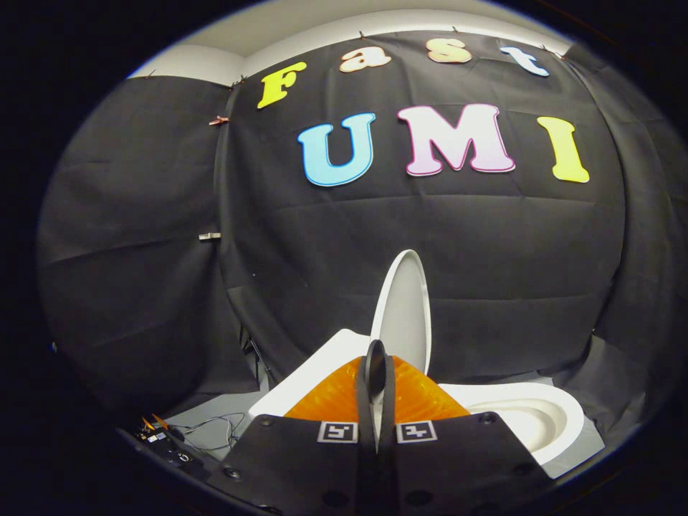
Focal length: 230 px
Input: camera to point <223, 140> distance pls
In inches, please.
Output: 40.0
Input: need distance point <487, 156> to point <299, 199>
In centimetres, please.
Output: 69.9
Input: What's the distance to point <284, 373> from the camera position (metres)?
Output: 1.165
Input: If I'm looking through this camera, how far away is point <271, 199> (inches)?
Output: 37.1
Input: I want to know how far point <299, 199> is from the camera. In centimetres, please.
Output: 88.4
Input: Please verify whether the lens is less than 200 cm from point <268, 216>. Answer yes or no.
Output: Yes.
